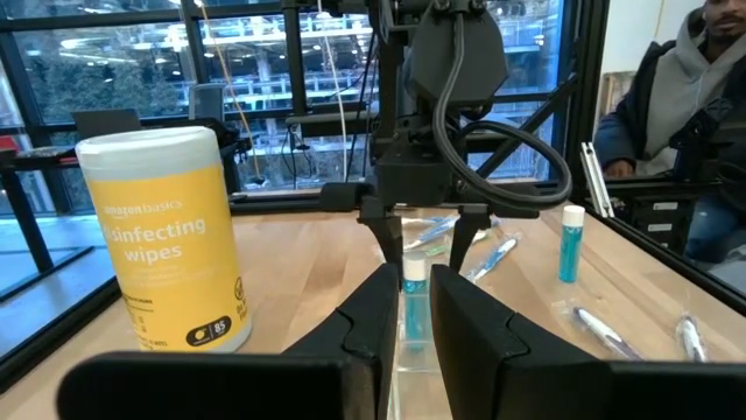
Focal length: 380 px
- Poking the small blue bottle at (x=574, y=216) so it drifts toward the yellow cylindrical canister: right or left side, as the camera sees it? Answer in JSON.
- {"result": "right"}
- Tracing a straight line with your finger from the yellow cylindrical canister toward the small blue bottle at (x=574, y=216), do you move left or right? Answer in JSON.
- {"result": "right"}
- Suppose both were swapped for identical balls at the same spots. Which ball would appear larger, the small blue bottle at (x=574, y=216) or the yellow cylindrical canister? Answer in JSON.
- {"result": "the yellow cylindrical canister"}
